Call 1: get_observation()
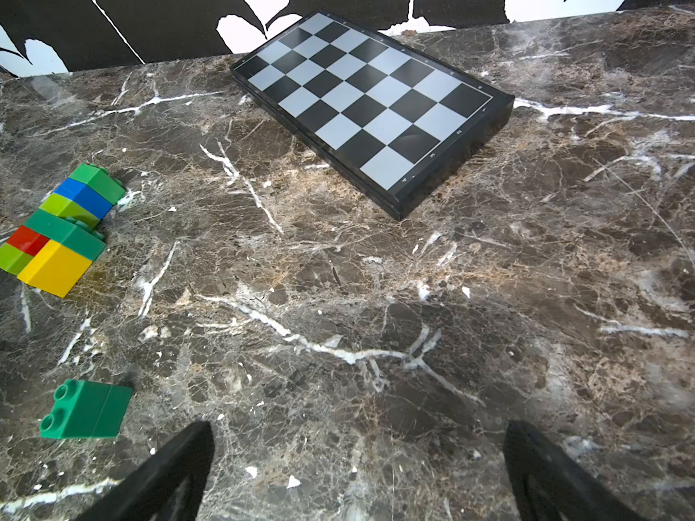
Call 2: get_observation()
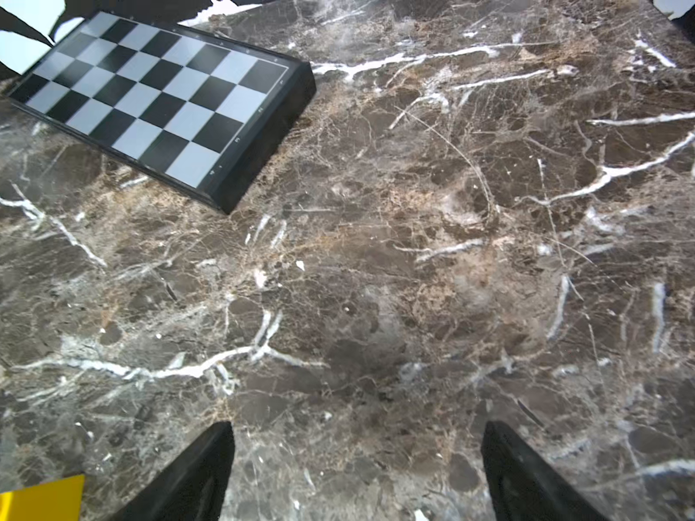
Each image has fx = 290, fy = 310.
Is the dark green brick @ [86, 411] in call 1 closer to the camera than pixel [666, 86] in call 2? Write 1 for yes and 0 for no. 1
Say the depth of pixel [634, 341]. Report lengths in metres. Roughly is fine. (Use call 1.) ~0.18 m.
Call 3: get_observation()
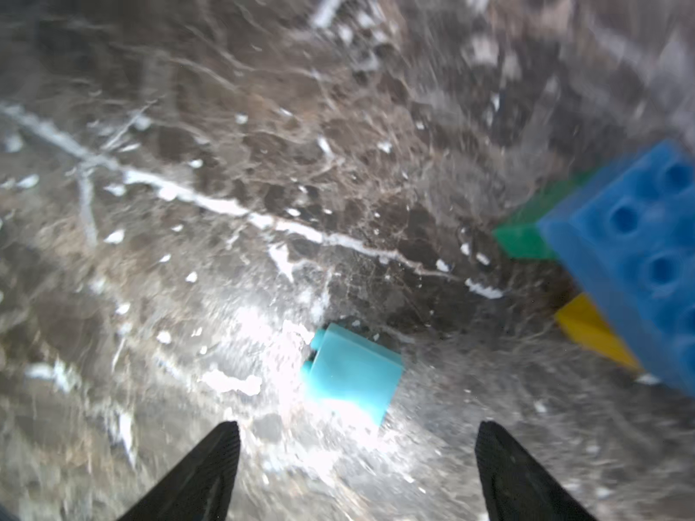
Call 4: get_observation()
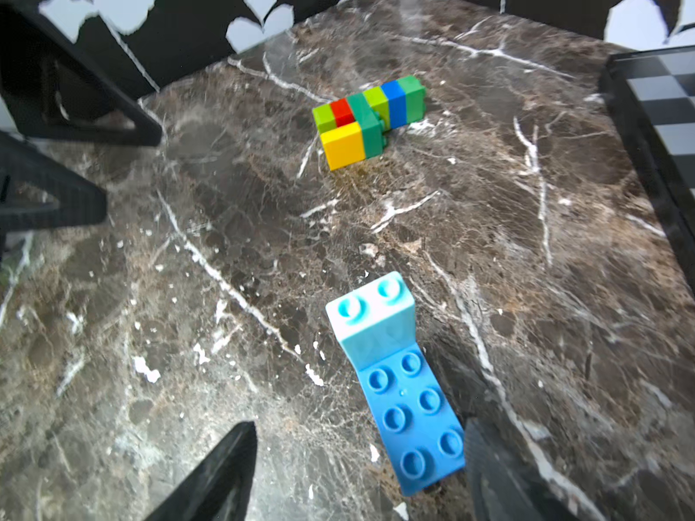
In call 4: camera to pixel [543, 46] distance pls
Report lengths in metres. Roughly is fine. ~0.36 m.
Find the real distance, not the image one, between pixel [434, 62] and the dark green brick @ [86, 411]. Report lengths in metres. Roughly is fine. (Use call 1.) ~0.38 m.
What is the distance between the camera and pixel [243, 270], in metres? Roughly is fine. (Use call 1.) ~0.26 m.
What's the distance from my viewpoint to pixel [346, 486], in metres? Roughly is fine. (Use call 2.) ~0.16 m.
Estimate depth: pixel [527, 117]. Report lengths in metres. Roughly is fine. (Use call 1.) ~0.28 m.
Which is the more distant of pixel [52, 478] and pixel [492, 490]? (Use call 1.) Pixel [52, 478].
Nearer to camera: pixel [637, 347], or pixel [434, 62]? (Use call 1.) Pixel [637, 347].
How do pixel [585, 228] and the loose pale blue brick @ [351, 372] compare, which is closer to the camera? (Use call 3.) Pixel [585, 228].
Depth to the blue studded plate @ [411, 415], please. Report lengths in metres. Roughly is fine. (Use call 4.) ~0.12 m.
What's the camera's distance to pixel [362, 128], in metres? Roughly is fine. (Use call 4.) ~0.29 m.
